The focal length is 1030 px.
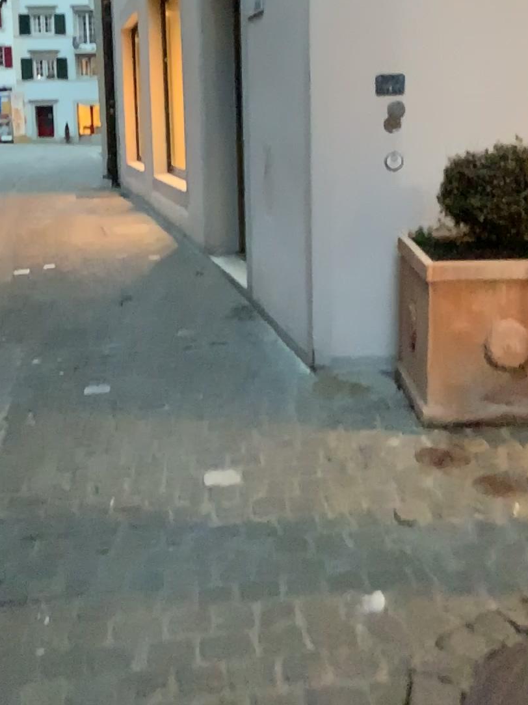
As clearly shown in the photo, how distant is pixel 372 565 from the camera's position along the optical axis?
2565 mm

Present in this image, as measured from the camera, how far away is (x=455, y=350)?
134 inches

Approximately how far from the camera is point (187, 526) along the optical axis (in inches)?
110

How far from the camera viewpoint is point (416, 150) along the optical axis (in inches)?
153

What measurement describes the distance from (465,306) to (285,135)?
1.17m

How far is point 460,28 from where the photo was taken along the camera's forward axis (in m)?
3.79

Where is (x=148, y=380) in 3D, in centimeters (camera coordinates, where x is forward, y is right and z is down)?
(400, -45, 10)

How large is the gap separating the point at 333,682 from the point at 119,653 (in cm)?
45

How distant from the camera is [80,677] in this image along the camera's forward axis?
2141 mm

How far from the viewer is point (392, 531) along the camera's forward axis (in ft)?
8.97

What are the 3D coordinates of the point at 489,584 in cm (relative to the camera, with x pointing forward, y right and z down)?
(247, 52, 53)

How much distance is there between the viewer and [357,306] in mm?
3982

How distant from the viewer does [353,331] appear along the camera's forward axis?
400 centimetres

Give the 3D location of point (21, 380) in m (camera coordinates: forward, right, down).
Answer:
(4.04, -0.95, 0.11)
